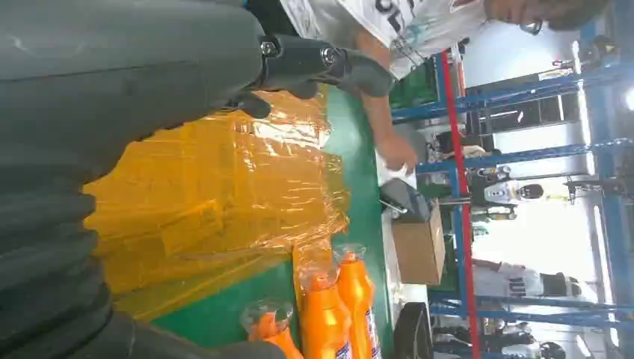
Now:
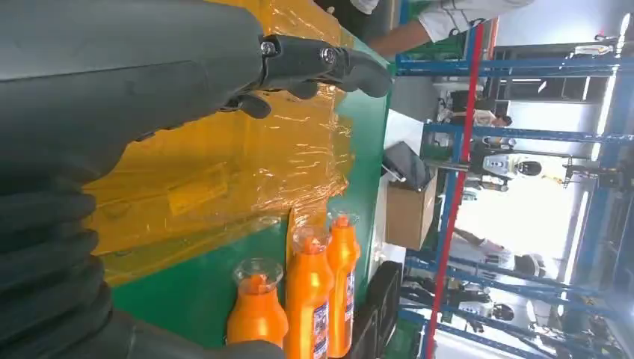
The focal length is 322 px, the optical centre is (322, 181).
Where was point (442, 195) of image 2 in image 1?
[451, 233]
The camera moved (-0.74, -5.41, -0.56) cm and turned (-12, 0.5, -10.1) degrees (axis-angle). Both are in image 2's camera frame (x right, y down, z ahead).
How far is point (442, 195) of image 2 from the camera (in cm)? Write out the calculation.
Same point in image 1: (451, 233)
Lens distortion: small
With the camera's turn undone = (451, 233) rotated by (12, -0.5, 10.1) degrees = (440, 186)
Shift in y = 186 − 195 = -9 px, too small to triangulate
Depth ≈ 212.3 cm
